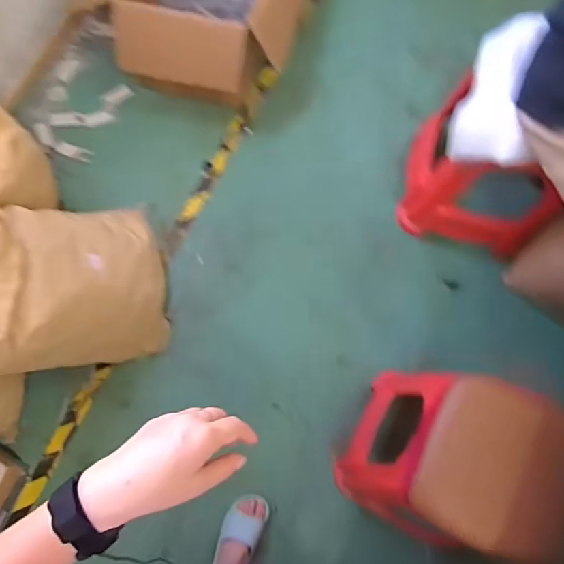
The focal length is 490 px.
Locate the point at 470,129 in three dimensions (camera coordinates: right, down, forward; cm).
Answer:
(40.4, -32.6, 115.5)

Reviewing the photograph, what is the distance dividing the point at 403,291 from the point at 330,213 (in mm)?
310

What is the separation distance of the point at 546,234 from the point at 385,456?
2.228 ft

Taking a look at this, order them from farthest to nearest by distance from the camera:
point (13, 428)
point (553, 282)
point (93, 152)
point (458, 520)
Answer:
point (93, 152) > point (553, 282) > point (13, 428) > point (458, 520)

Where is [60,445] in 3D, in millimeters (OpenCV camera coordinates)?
(-593, 439, 1230)

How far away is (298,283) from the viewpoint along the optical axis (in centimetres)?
141.5

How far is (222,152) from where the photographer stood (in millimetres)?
1519

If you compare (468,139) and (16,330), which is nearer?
(16,330)

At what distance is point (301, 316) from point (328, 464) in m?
0.412

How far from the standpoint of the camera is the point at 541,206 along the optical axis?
125.7cm

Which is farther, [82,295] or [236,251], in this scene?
[236,251]

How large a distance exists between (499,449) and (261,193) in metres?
0.899

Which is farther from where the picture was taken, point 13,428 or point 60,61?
point 60,61

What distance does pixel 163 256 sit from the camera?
140.9 cm

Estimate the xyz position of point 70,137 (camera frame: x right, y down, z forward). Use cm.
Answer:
(-65.0, -44.1, 149.2)

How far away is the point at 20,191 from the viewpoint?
3.655 ft

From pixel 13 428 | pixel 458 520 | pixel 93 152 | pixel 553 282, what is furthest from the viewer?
pixel 93 152

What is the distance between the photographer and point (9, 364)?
94.0 centimetres

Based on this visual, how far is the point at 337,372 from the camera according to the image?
137.8cm

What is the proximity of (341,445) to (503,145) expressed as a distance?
81.8 centimetres

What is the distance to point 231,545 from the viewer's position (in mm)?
1171

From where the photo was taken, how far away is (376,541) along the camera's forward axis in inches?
49.01

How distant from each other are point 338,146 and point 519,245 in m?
0.551
